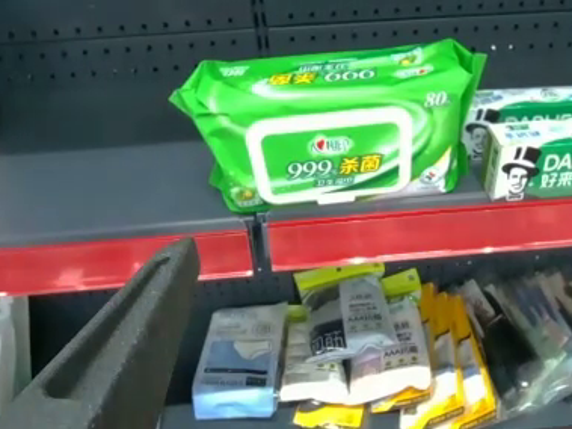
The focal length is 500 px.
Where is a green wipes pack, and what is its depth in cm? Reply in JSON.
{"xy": [329, 127], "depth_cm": 33.6}
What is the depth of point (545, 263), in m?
0.878
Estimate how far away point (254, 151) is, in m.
0.343
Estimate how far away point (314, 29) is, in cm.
57.2
